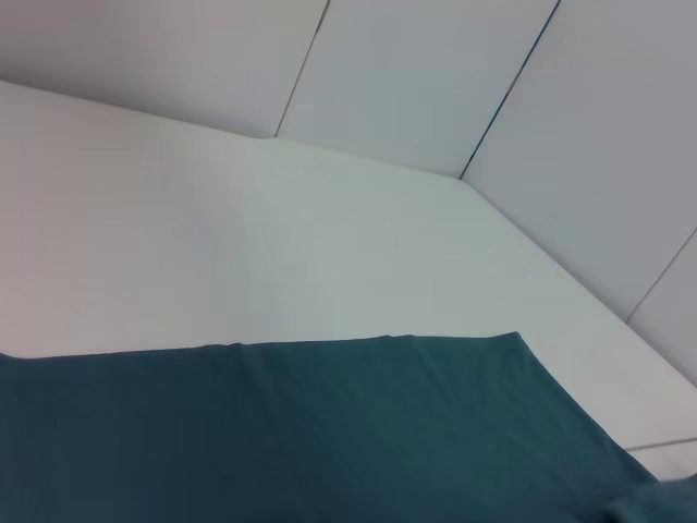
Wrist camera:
Q1. how about the spot at pixel (687, 347), is it farther than 40 cm from the camera
(yes/no)
A1. Yes.

Q2. how about the spot at pixel (396, 136), is it farther than 40 cm from the camera
(yes/no)
A2. Yes.

Q3. how about the spot at pixel (37, 481), is it farther than 10 cm from the camera
(yes/no)
A3. Yes.

Q4. how about the spot at pixel (164, 323), is it farther than 25 cm from the camera
(yes/no)
A4. Yes.

Q5. how about the spot at pixel (659, 357), is it farther than 190 cm from the camera
(yes/no)
A5. No.

Q6. how about the spot at pixel (294, 306), is it farther than 100 cm from the camera
(yes/no)
A6. No.

Q7. Could you estimate how far the spot at pixel (635, 478) is from the camera? Roughly is fine.
A7. About 59 cm.

Q8. Using depth, how far is the spot at pixel (37, 481) from the spot at pixel (659, 357)? Roughly is fine.
A8. About 78 cm.

